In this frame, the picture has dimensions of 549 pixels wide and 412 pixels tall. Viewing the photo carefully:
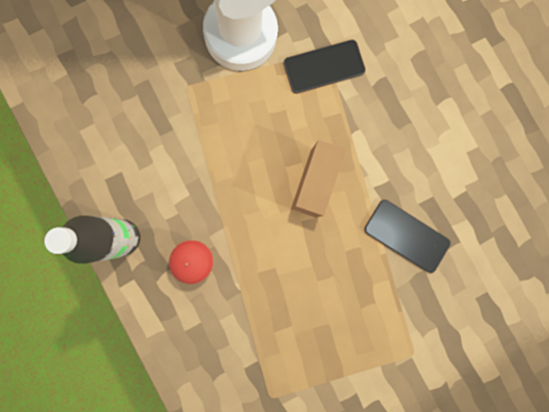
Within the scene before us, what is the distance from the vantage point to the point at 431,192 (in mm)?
651

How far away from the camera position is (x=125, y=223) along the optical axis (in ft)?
1.839

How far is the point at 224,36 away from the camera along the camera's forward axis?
0.595 meters

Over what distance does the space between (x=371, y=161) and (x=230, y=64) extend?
0.999 feet

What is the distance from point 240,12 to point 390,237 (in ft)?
1.422

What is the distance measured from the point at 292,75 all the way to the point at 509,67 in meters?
0.414

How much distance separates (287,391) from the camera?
606 millimetres

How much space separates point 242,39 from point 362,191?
0.332 metres

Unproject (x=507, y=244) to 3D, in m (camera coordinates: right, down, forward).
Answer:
(0.425, 0.071, 0.653)

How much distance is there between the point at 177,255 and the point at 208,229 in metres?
0.085

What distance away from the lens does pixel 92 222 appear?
18.06 inches

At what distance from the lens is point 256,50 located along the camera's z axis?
612 mm

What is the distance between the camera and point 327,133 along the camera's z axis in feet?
2.117

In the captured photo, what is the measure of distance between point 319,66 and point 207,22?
0.210 metres

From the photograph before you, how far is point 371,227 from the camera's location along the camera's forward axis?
0.629m

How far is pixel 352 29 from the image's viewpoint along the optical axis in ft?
2.180

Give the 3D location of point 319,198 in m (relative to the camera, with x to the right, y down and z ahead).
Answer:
(0.071, -0.012, 0.560)

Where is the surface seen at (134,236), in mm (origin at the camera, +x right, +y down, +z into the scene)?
(-232, 51, 576)
